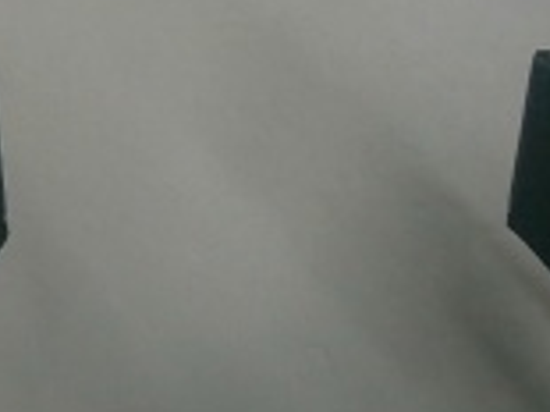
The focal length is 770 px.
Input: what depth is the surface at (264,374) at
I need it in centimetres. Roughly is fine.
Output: Estimated at 14 cm.
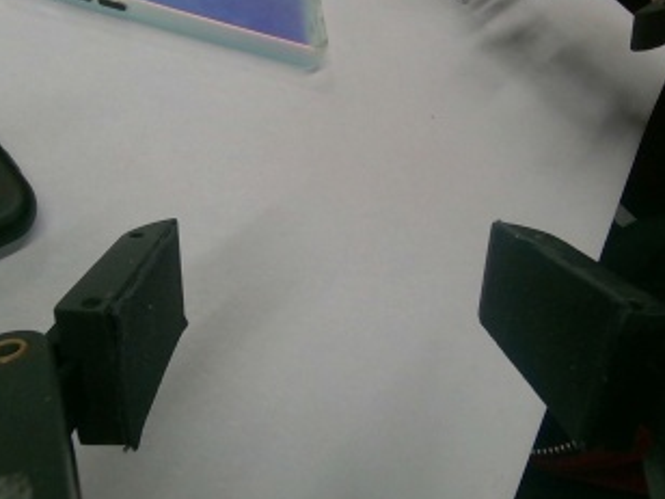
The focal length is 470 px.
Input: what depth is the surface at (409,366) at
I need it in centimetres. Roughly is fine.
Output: Estimated at 17 cm.
